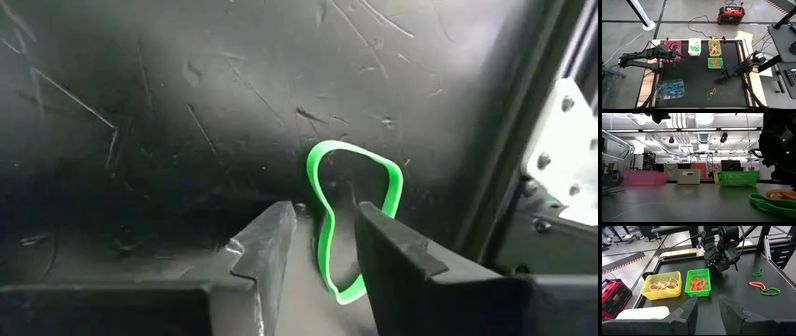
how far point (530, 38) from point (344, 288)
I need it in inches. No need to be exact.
6
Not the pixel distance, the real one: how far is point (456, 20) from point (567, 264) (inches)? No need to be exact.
4
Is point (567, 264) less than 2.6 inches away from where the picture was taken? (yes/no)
No
